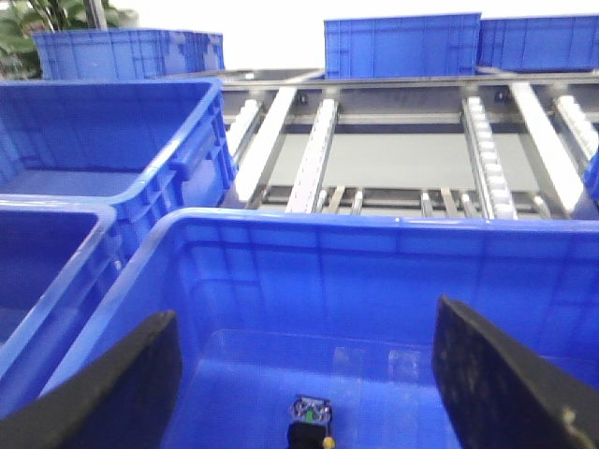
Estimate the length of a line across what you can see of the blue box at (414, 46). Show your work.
Physical span ~ 41.1 cm
Endpoints: (326, 50), (476, 44)
Span in pixels = sqrt((476 - 326)**2 + (50 - 44)**2) = 150 px
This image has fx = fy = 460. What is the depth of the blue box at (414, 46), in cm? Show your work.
Distance from the camera = focal length * physical span / span in pixels = 460 * 41.1 / 150 = 126.0 cm
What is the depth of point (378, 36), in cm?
130.2
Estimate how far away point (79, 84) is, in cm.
72.3
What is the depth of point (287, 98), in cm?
99.8
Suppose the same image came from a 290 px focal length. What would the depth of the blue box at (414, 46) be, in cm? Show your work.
Distance from the camera = focal length * physical span / span in pixels = 290 * 41.1 / 150 = 79.5 cm
